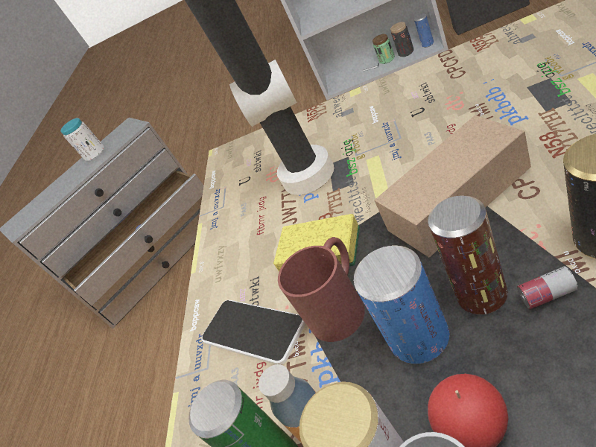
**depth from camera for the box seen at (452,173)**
62.9 centimeters

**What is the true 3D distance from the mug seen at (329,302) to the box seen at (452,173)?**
22.2 centimeters

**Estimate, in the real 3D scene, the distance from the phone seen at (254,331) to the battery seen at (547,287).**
34.7 centimeters

